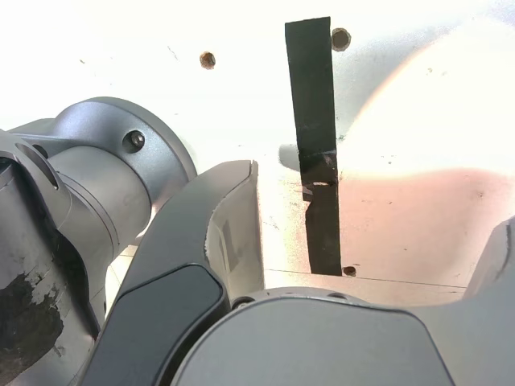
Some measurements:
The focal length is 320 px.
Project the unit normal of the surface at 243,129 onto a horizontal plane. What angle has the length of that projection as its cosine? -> 90°.
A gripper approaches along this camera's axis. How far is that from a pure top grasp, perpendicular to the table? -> 35°.
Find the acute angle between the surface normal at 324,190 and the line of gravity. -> 0°.
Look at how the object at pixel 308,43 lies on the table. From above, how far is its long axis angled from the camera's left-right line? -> 80°.
